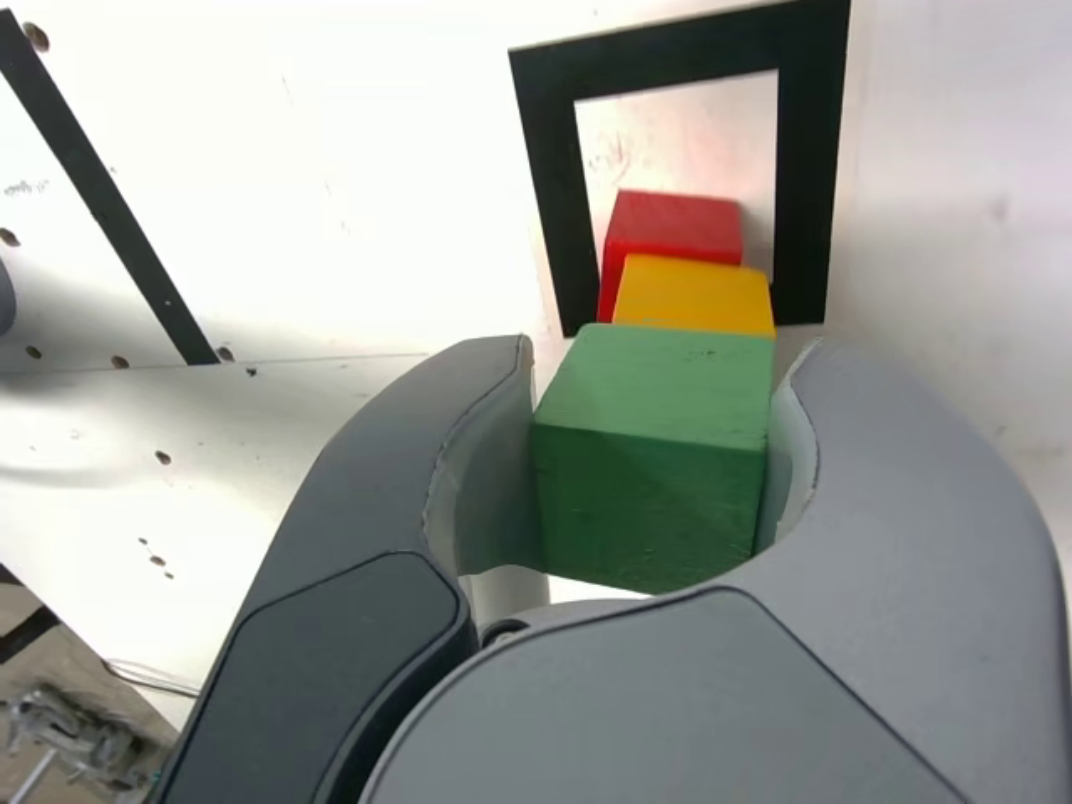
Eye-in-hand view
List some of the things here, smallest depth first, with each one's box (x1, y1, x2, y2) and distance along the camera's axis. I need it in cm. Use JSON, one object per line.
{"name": "yellow block", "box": [613, 255, 776, 338], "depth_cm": 17.7}
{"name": "red block", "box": [596, 191, 744, 323], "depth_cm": 20.3}

